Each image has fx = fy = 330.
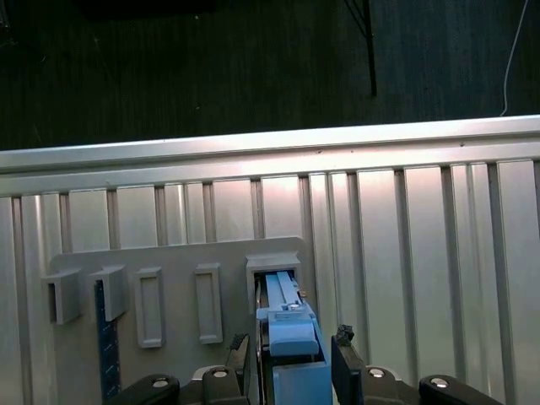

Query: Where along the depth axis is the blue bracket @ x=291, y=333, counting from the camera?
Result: It's 12.1 cm away.
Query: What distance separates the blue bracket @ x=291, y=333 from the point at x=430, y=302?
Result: approx 20.2 cm
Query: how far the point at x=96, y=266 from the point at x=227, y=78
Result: Estimated: 94.2 cm.
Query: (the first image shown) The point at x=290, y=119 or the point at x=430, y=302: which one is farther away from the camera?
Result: It would be the point at x=290, y=119.
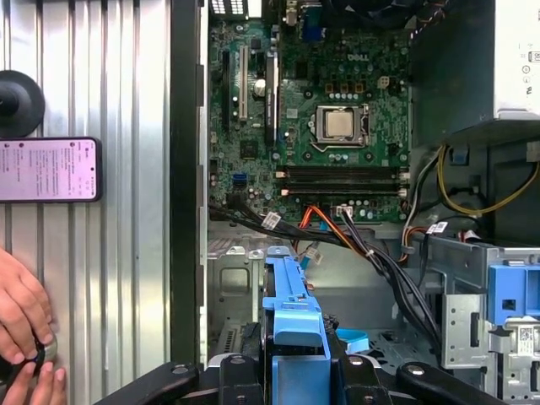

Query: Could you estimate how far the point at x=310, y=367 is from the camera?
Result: The point at x=310, y=367 sits about 11.9 cm away.
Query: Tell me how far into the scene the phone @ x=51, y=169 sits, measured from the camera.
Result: The phone @ x=51, y=169 sits about 40.2 cm away.
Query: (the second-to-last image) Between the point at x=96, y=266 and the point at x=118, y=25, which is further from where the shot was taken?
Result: It would be the point at x=118, y=25.
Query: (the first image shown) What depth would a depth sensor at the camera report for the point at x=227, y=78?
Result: 108.3 cm or so.
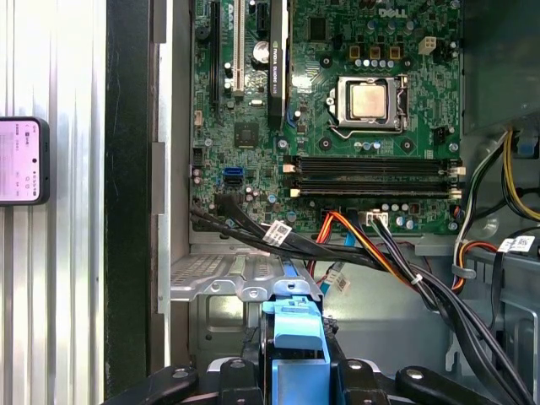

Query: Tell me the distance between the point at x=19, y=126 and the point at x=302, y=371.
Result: Best guess: 32.5 cm.
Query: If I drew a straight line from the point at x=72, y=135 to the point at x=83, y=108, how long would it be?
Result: It's about 2.7 cm.
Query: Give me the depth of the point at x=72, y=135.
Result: Depth: 31.0 cm.
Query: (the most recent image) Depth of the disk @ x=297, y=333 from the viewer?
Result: 11.7 cm from the camera.
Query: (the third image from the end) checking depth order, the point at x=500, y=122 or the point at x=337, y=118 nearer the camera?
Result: The closer one is the point at x=500, y=122.
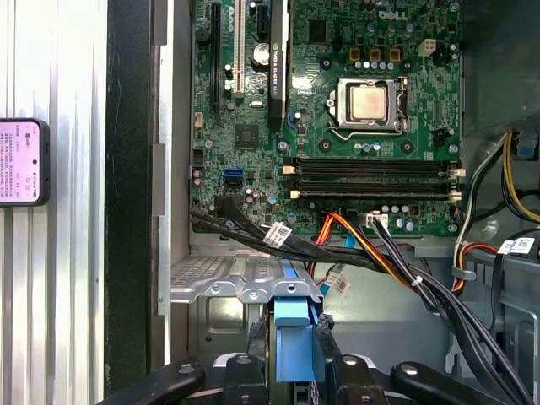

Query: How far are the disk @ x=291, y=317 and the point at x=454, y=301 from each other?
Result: Estimated: 14.8 cm.
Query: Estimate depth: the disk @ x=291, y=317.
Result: Roughly 16.0 cm from the viewpoint.
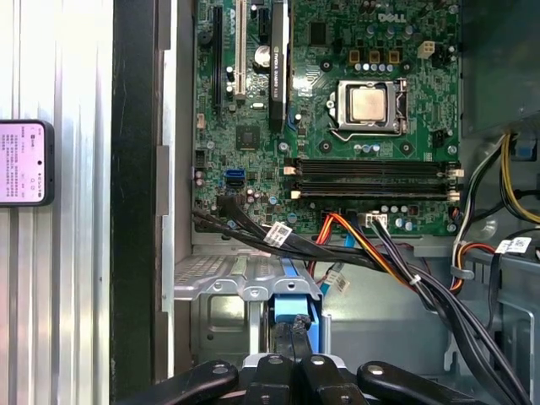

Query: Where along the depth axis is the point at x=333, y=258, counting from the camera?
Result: 24.9 cm from the camera.
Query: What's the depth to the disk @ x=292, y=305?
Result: 16.5 cm from the camera.
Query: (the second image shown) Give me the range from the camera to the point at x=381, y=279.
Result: It's about 43.0 cm away.
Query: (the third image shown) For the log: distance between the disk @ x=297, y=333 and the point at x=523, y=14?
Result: 28.5 cm or so.
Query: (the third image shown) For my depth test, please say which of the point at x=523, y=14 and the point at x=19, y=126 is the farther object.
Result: The more distant is the point at x=19, y=126.
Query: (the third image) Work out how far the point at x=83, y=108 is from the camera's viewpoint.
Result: Approximately 31.0 cm.
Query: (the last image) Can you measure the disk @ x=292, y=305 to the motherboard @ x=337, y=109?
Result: roughly 20.4 cm
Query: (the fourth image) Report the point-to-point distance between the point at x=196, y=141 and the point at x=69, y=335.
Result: Somewhere around 22.0 cm.
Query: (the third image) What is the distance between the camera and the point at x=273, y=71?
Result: Estimated at 23.1 cm.
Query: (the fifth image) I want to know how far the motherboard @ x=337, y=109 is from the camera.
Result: Depth: 30.6 cm.
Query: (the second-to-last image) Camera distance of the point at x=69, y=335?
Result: Somewhere near 31.2 cm.
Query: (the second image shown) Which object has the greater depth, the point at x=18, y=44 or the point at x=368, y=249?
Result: The point at x=18, y=44 is more distant.
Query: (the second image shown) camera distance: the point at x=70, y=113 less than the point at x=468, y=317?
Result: No
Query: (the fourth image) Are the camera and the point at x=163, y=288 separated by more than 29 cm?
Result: No
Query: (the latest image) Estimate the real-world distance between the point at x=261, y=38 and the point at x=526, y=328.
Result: Somewhere around 34.8 cm.
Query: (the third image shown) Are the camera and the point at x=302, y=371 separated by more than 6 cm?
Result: Yes
